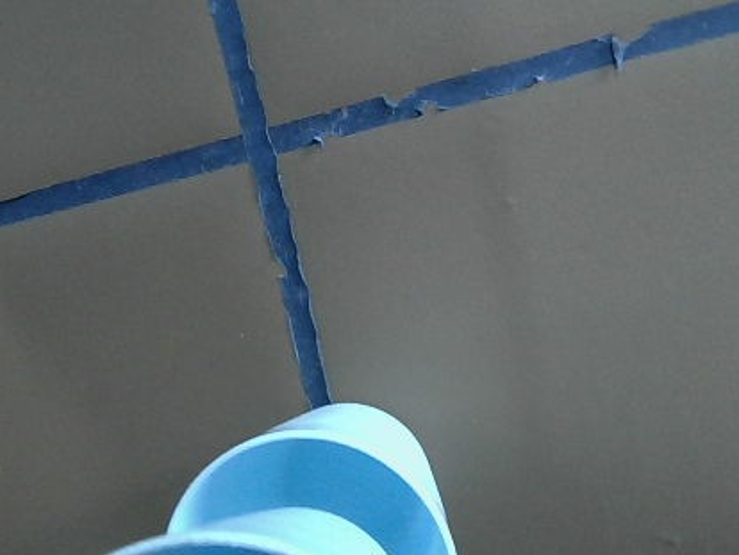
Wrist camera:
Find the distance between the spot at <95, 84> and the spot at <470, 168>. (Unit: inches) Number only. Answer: 5.4
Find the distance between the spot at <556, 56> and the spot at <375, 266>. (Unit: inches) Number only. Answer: 3.6
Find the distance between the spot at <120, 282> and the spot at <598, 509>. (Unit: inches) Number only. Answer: 7.3
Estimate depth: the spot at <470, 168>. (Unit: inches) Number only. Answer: 11.0
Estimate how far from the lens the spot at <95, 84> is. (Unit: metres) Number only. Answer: 0.293
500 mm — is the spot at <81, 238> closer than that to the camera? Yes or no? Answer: Yes.
